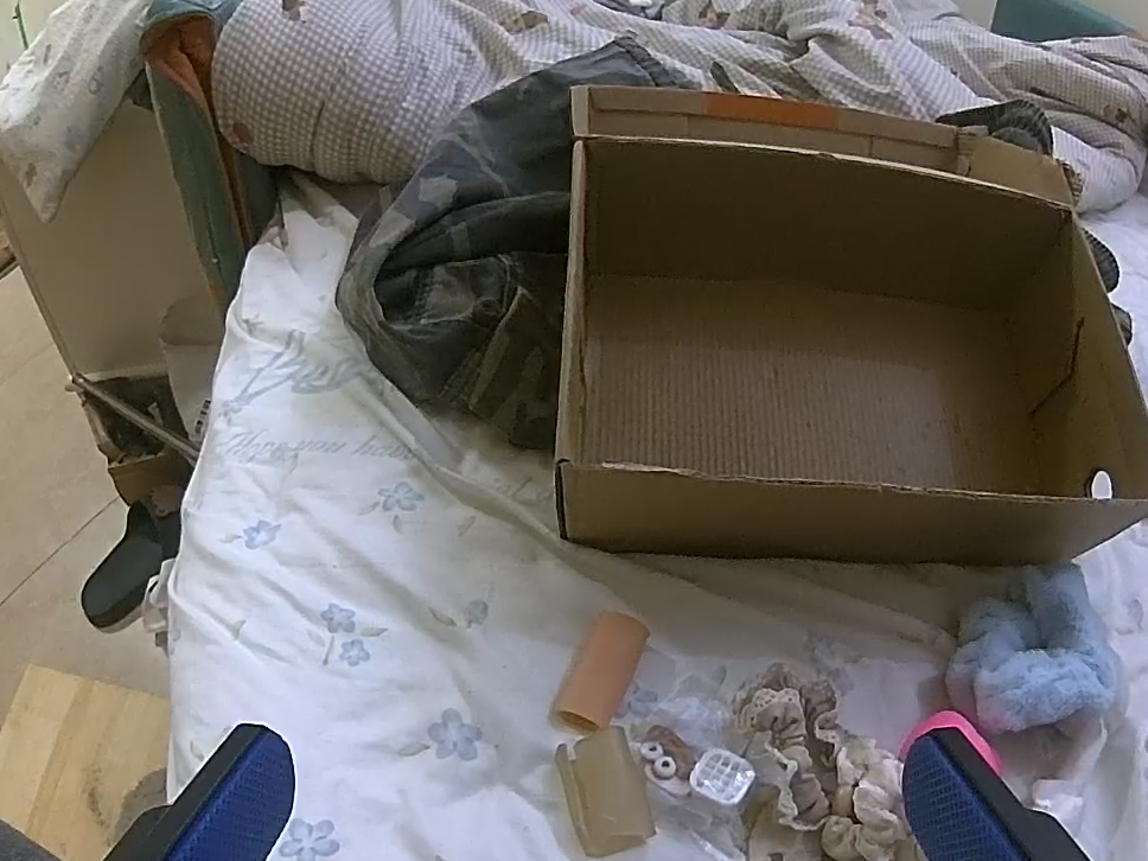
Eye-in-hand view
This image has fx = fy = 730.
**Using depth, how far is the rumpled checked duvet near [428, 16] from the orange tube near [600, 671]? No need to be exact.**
It comes to 593 mm.

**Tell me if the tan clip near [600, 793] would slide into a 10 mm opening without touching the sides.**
nope

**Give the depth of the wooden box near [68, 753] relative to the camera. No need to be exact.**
Depth: 559 mm.

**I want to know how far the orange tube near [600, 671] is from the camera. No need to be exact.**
That's 296 mm.

